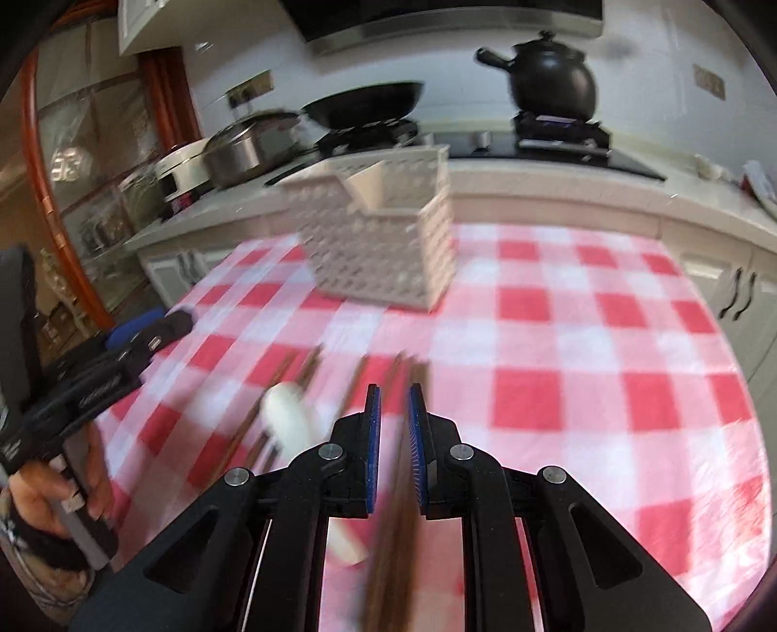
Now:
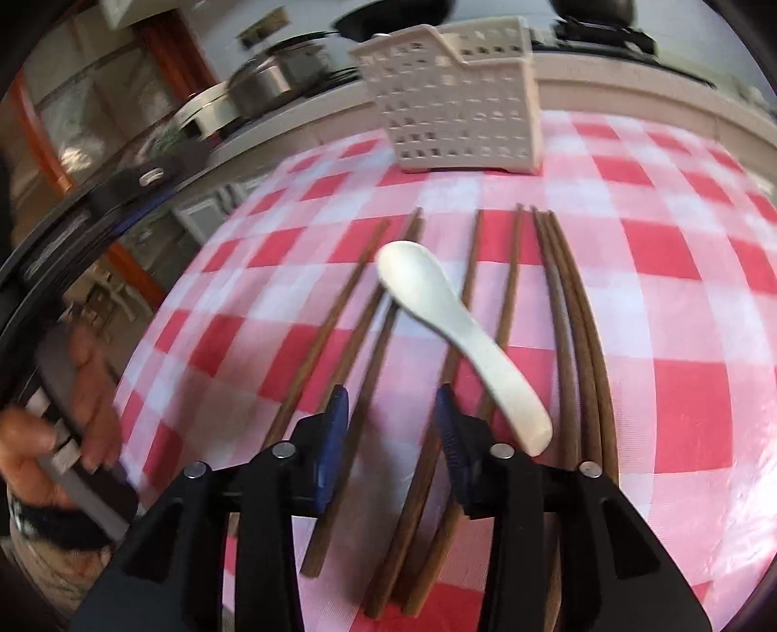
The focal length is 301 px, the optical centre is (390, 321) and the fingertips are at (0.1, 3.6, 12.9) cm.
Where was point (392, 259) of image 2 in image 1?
[274, 407]
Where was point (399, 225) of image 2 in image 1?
[301, 361]
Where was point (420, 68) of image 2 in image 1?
[334, 210]
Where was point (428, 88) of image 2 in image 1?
[339, 229]
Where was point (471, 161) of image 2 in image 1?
[376, 296]
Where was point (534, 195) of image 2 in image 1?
[419, 339]
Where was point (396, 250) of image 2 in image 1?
[278, 400]
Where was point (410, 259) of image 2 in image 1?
[287, 411]
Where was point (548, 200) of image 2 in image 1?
[431, 345]
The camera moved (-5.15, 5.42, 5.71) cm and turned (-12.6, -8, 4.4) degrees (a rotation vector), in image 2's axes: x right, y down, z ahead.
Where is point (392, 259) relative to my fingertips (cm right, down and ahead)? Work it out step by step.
Match in image 1: (274, 407)
Lens distortion: too large to triangulate
Depth ≈ 18.3 cm
Right of the camera = (x - centre x) · depth / focal length = (392 - 390) · 18.3 / 301 = 0.1 cm
Down from the camera = (y - centre y) · depth / focal length = (259 - 321) · 18.3 / 301 = -3.8 cm
Offset = (right, down, depth) - fingertips = (0.1, -3.8, 18.3) - (0.1, 3.6, 12.9) = (0.0, -7.4, 5.4) cm
Is that point where the fingertips would close? no
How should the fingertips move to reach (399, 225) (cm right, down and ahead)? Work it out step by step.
Match in image 1: (301, 361)
Lens distortion: small
Corrected for the turn = (301, 361) rotated by (12.6, 8, -4.4) degrees = (346, 299)
Disparity in y = 299 - 225 = 74 px
Pixels from centre = 299 - 321 = -22 px
Depth = (focal length · move down - pixels from centre · move ahead) / disparity = (301 · 5.42 - (-22) · 5.71) / 74 = (1631.42 - (-125.62)) / 74 = 1757.04 / 74 = 23.7 cm
Right of the camera ≈ 0.8 cm
Down from the camera ≈ -7.9 cm
Offset = (right, down, depth) - fingertips = (0.8, -7.9, 23.7) - (0.1, 3.6, 12.9) = (0.7, -11.5, 10.8) cm
Is that point where the fingertips would close? no
